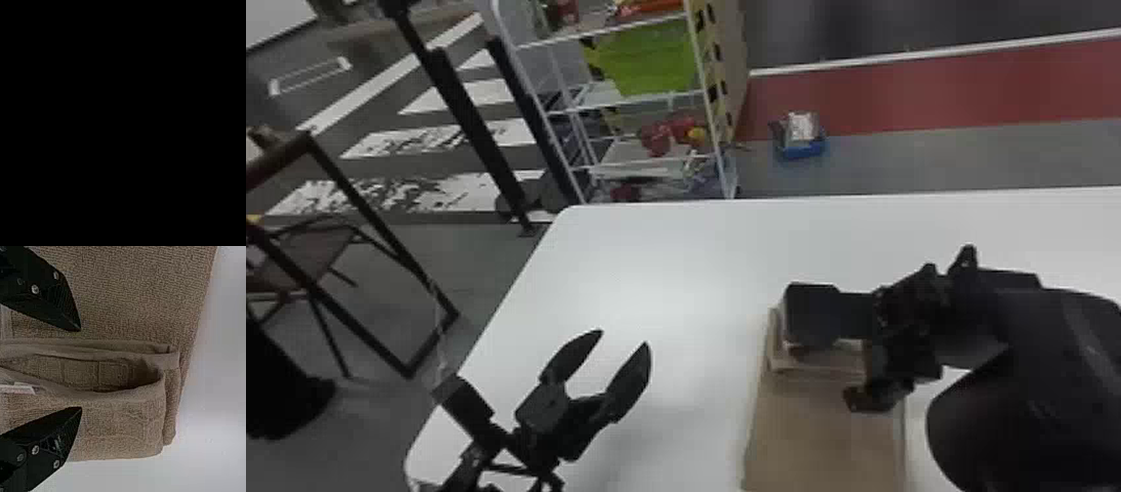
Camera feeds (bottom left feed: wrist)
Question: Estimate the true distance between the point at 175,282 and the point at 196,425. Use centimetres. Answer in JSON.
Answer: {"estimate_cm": 17.4}

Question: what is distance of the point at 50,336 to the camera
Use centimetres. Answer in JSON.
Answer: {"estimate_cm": 22.9}

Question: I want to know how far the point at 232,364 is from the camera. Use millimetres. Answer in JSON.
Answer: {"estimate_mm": 245}

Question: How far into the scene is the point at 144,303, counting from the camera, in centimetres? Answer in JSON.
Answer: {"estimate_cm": 22.3}

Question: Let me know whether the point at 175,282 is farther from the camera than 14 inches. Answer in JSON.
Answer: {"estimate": false}

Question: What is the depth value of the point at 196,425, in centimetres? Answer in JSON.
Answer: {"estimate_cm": 27.2}

